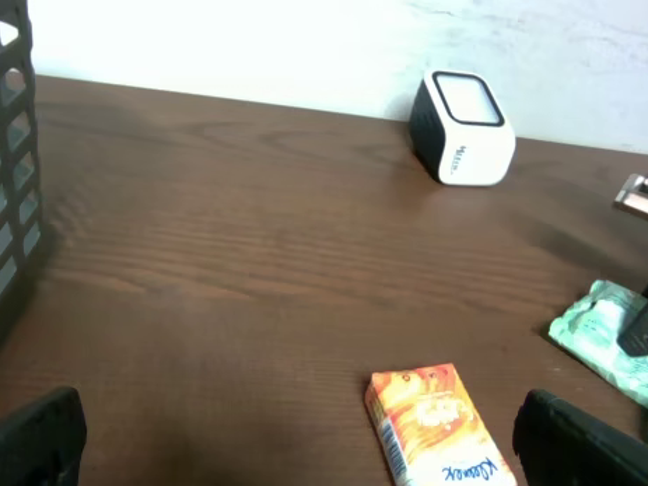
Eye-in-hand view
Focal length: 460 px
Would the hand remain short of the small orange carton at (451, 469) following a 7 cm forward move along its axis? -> Yes
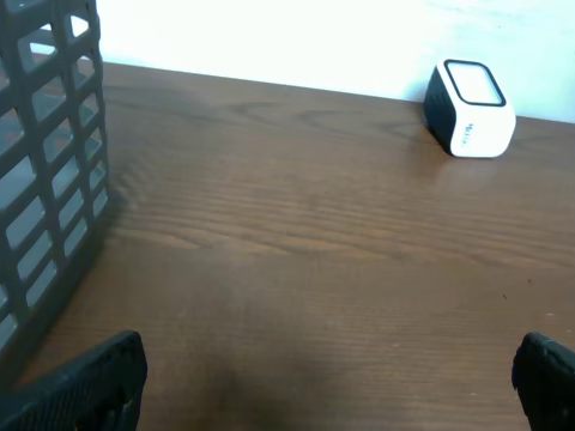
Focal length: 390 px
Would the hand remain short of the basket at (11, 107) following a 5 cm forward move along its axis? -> Yes
